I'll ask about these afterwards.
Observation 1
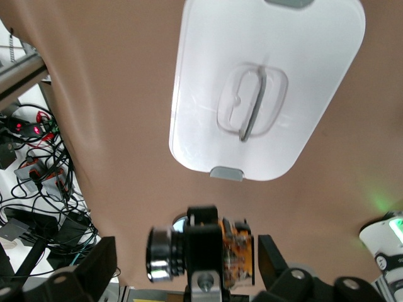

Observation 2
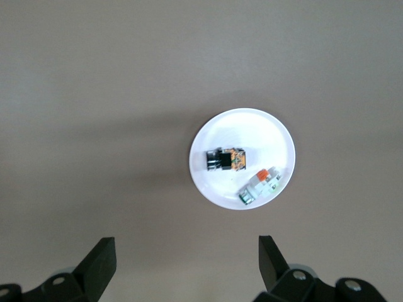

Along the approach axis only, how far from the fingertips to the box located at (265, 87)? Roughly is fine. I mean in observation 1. Approximately 7 inches.
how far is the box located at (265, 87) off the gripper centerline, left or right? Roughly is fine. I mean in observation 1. Right: 4 inches.
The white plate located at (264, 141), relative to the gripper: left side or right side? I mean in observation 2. Right.
